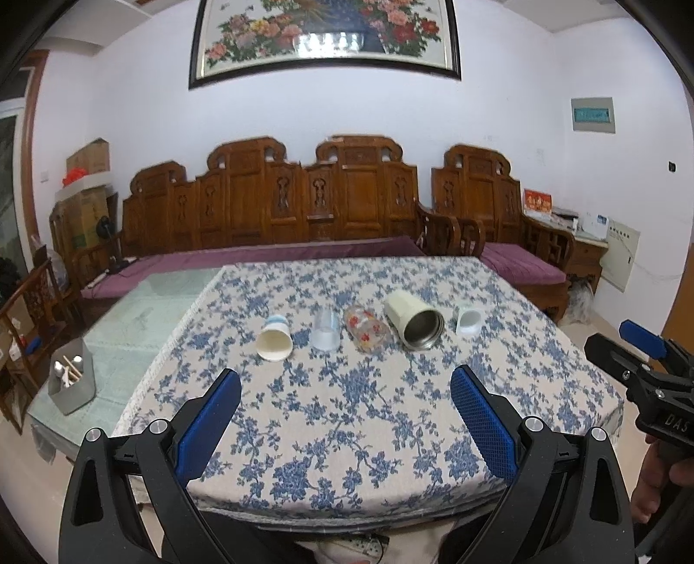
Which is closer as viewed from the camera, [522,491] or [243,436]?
[522,491]

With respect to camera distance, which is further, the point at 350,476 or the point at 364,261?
the point at 364,261

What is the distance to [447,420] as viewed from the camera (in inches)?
14.07

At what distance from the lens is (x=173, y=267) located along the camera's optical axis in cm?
125.8

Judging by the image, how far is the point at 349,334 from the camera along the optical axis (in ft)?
1.862

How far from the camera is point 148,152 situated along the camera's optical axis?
4.310 feet

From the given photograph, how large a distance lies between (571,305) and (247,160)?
2315 mm

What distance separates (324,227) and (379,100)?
89.9 cm

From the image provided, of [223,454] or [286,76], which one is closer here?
[223,454]

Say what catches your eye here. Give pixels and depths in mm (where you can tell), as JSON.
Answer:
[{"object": "carved wooden bench", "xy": [277, 208], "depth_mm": 1505}, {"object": "clear plastic cup", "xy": [325, 329]}, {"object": "white paper cup", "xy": [274, 339], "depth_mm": 477}, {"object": "small white cup", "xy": [469, 320], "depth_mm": 543}, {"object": "grey utensil holder", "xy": [72, 382]}, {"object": "glass-topped side table", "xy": [129, 313]}]

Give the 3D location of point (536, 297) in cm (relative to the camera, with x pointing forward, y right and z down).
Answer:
(112.2, 97.7, 1.6)

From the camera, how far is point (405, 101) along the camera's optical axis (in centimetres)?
132.8

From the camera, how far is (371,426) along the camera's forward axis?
1.173ft

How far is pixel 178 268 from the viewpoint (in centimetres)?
124.5

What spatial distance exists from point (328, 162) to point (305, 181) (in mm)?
179

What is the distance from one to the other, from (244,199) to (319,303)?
3.760ft

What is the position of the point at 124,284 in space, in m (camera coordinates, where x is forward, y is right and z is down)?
(1.065, -1.196, -0.056)

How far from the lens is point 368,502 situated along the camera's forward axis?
9.95 inches
